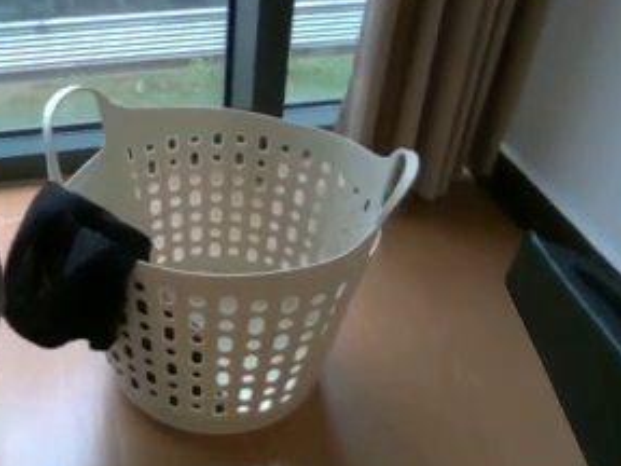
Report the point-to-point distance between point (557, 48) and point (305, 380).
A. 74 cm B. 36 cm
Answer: A
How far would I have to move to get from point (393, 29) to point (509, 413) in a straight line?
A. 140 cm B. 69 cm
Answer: B
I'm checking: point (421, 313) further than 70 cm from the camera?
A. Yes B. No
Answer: A
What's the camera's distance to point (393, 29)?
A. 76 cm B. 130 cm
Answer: B
